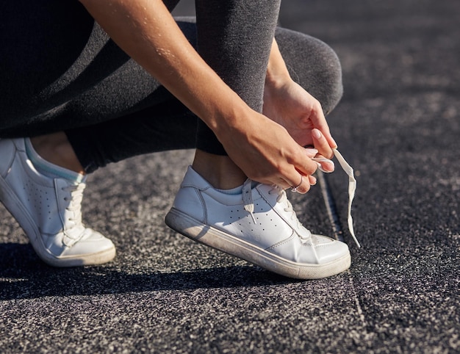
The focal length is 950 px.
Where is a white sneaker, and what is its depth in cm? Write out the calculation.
Pixel: (255, 228)
Edges: (175, 197), (349, 265)
Size in the image = sqrt((349 - 175)^2 + (265 - 197)^2) = 187 px
Actual size ≈ 26.2 cm
Depth = focal length * actual size / size in the image = 950 * 26.2 / 187 = 133.1 cm
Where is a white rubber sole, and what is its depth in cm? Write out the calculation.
Pixel: (251, 250)
Edges: (164, 221), (345, 269)
Size in the image = sqrt((345 - 164)^2 + (269 - 221)^2) = 187 px
Actual size ≈ 26.3 cm
Depth = focal length * actual size / size in the image = 950 * 26.3 / 187 = 133.6 cm
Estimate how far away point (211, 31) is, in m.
1.258
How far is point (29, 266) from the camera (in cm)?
147.9
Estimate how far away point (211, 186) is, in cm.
133.8
